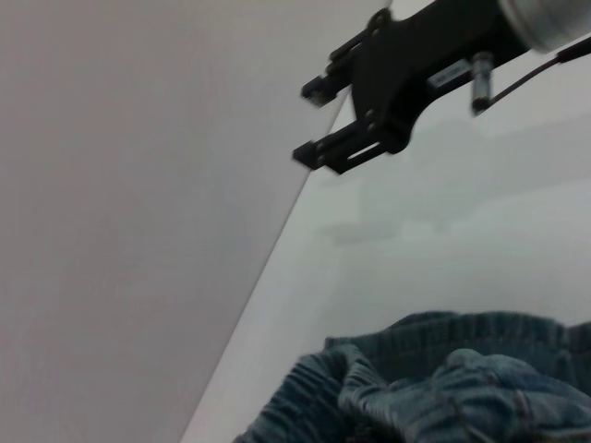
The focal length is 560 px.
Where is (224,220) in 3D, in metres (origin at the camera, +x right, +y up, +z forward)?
(-0.051, 0.004, 0.446)

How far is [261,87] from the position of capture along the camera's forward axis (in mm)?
462

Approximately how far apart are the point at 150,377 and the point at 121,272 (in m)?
0.086

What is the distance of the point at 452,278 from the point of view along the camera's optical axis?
0.415 meters

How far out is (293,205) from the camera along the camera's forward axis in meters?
0.526

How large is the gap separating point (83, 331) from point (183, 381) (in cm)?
10.7

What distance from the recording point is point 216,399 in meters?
0.457

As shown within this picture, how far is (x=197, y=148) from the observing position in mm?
410

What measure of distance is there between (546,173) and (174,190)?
0.277 metres

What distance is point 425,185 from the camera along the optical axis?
477 mm

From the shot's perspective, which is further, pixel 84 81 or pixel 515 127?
pixel 515 127

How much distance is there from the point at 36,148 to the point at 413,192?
297mm

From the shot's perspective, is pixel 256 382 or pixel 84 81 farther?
pixel 256 382

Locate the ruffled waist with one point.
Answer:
(434, 378)

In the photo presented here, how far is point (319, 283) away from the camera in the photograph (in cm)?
47.2

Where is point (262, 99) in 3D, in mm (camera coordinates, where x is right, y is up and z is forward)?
(-22, 104, 464)

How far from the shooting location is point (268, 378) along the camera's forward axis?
44.4 centimetres
